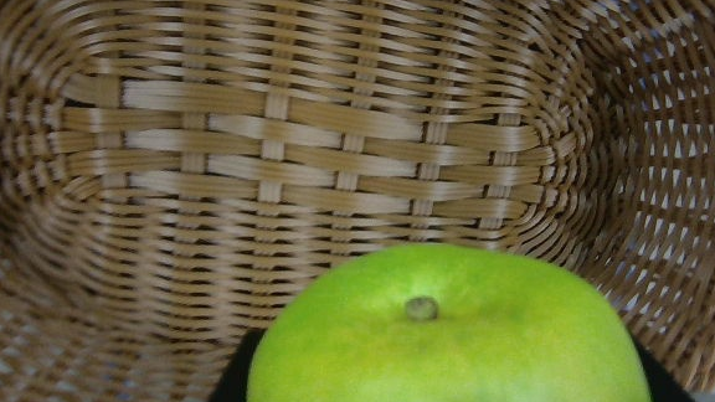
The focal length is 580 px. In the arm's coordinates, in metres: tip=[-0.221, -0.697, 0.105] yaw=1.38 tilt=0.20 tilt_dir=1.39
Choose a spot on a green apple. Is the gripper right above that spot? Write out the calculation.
Green apple: at (416, 338)
Where the gripper would land: (432, 344)
Gap right in the image ≈ -0.010 m
Gap up in the image ≈ 0.013 m
Image right, in the arm's axes = (cos(yaw), sin(yaw)) = (cos(1.38), sin(1.38)) = (0.190, 0.982)
Image up, in the arm's axes = (-sin(yaw), cos(yaw)) = (-0.982, 0.190)
Move = gap right · image right + gap up · image up = -0.010 · (0.190, 0.982) + 0.013 · (-0.982, 0.190) = (-0.015, -0.007) m
Target = tip + move = (-0.221, -0.697) + (-0.015, -0.007) = (-0.236, -0.704) m
Distance to move = √((-0.015)² + (-0.007)²) = 0.017 m
Lined up (within 0.02 m)? 0.017 < 0.02, so yes
